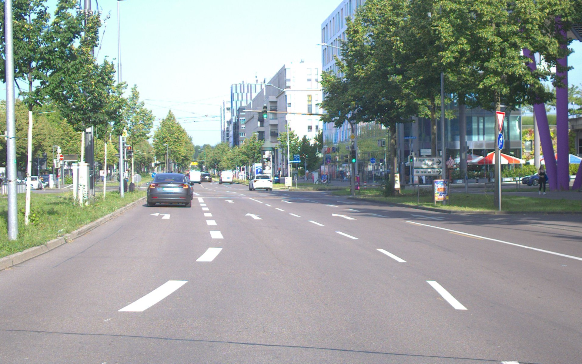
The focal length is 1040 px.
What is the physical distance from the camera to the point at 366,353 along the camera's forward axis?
8112 millimetres

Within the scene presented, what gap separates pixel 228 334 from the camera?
9.00 meters

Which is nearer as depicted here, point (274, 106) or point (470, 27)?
point (470, 27)

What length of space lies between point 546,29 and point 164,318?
96.8 ft

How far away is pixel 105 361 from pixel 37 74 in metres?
17.0

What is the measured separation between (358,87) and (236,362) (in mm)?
51819

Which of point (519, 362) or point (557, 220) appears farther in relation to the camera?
point (557, 220)

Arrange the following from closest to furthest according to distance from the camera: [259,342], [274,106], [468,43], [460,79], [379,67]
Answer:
[259,342]
[468,43]
[460,79]
[379,67]
[274,106]

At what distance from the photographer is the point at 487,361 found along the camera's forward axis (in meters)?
7.81

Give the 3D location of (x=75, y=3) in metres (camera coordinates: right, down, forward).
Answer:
(-4.93, -4.00, 23.92)

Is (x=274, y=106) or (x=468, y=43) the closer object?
(x=468, y=43)

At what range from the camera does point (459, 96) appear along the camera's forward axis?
49.2m

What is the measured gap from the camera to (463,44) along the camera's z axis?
123 feet

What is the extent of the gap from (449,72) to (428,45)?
1310mm

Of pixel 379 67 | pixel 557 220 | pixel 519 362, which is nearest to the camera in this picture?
pixel 519 362

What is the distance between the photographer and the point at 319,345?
333 inches

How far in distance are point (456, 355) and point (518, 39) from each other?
3139 cm

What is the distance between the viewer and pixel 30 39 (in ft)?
75.9

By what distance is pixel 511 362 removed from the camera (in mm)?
7768

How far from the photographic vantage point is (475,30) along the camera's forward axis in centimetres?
3867

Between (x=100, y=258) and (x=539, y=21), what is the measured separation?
24318 mm

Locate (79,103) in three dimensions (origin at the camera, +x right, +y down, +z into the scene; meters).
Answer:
(-7.29, -2.57, 36.09)

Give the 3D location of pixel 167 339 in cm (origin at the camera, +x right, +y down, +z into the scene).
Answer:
(-102, 134, 872)
